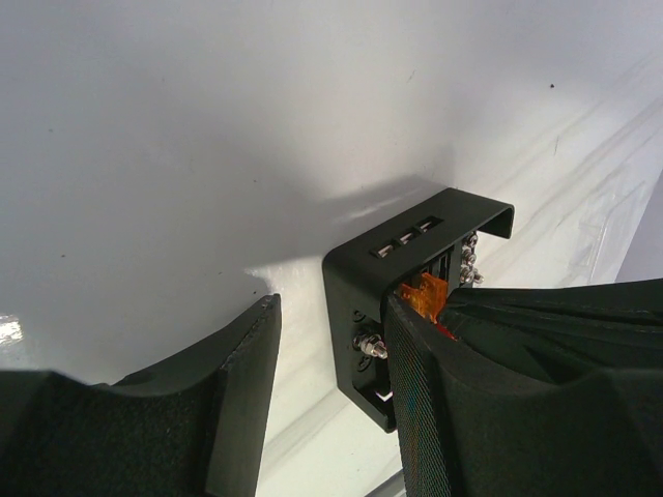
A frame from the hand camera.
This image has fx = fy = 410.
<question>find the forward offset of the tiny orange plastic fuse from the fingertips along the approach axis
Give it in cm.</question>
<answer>0.6 centimetres</answer>
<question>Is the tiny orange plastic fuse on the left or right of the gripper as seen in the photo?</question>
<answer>right</answer>
